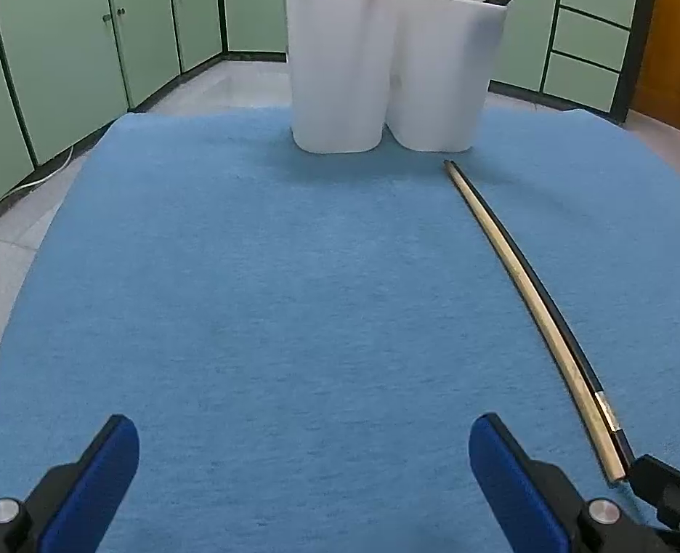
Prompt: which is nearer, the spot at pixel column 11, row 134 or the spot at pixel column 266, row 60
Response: the spot at pixel column 11, row 134

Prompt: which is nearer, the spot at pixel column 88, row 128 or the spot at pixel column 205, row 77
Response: the spot at pixel column 88, row 128

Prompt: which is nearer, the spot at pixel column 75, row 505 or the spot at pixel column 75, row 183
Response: the spot at pixel column 75, row 505

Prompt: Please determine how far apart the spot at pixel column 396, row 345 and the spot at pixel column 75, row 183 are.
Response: 26 centimeters

